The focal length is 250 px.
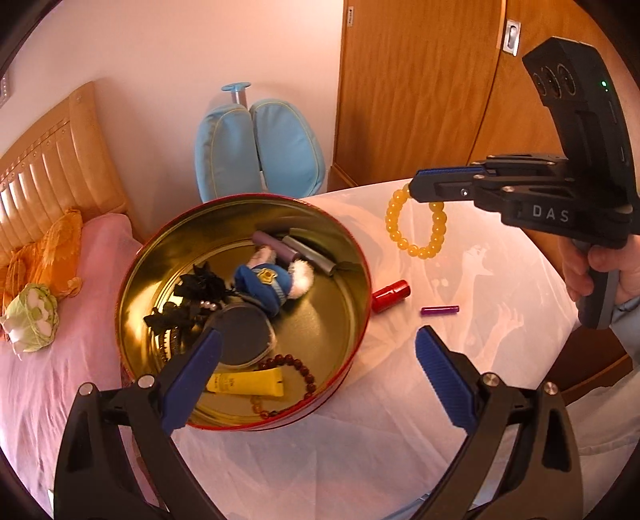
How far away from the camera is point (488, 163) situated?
13.3 centimetres

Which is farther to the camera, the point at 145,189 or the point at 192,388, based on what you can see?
the point at 145,189

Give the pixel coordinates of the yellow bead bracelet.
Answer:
(416, 226)

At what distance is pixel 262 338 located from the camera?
9.48 inches

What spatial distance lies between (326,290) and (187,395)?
24.1 centimetres

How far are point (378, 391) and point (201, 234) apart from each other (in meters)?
0.299

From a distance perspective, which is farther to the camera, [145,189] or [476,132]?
[145,189]

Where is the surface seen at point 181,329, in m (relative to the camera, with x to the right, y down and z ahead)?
(-0.147, 0.071, 0.229)

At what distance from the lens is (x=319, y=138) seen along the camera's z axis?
114.0 centimetres

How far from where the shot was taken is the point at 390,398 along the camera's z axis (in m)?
0.236

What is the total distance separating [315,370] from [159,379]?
196 millimetres

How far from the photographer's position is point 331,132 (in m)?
1.138

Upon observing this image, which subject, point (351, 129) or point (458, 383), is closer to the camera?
point (458, 383)

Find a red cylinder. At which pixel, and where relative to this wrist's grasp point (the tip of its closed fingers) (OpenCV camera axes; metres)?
(390, 295), offset (0.092, 0.006, 0.167)

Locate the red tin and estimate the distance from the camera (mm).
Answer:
[352,320], 279 mm

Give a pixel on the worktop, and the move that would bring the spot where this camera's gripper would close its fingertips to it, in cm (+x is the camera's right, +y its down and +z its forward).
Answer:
(460, 280), offset (22.7, -0.7, 21.2)

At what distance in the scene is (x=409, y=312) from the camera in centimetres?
30.7

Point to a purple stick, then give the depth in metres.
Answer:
[439, 310], 0.301 metres

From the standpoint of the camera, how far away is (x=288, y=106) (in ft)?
2.199

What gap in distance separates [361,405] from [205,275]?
0.788 ft

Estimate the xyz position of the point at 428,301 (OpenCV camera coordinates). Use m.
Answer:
(0.155, 0.055, 0.318)

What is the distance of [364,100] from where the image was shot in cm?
83.8
